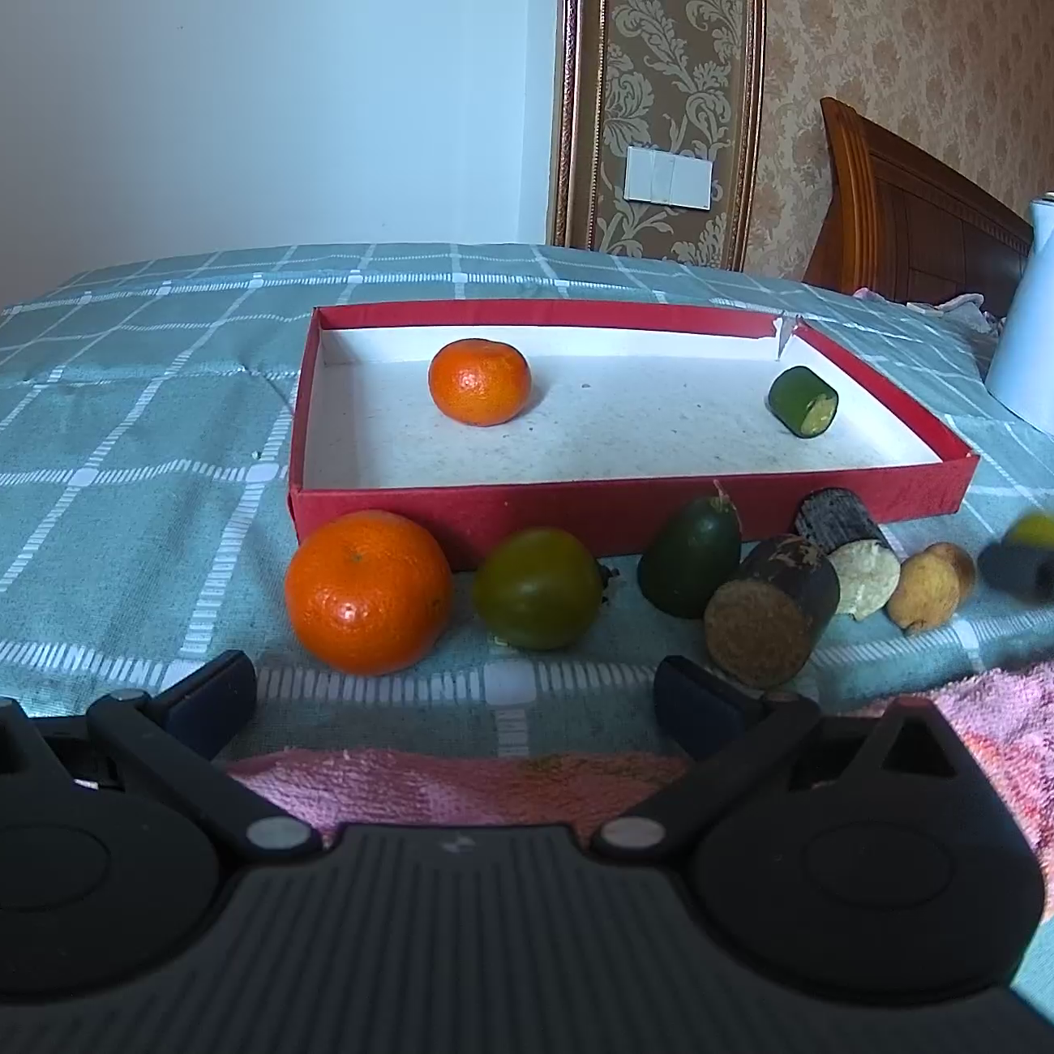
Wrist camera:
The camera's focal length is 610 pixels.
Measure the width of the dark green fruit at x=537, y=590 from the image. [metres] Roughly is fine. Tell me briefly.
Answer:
Probably around 0.03 meters.
